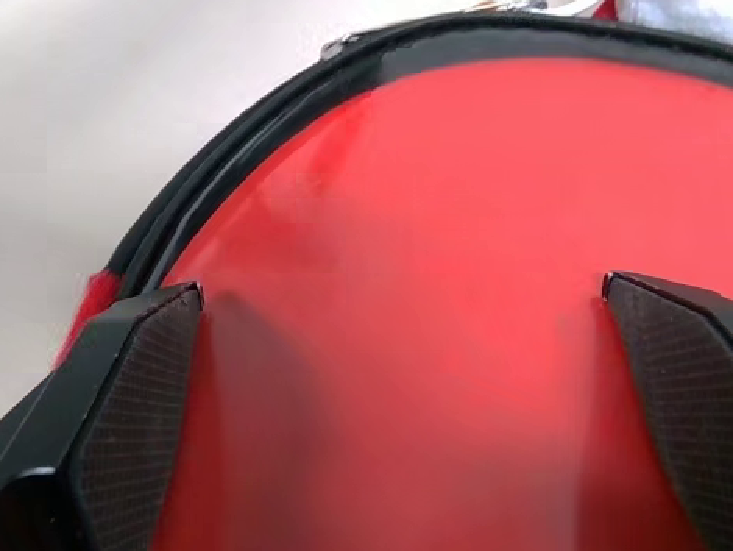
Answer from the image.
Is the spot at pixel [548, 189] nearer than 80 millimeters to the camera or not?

No.

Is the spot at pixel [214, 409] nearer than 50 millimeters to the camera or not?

No.

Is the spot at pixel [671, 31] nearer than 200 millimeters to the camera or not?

Yes.

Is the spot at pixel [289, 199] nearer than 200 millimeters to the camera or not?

Yes.

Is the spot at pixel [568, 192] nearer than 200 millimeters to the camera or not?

Yes.

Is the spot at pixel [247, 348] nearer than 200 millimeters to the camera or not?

Yes.

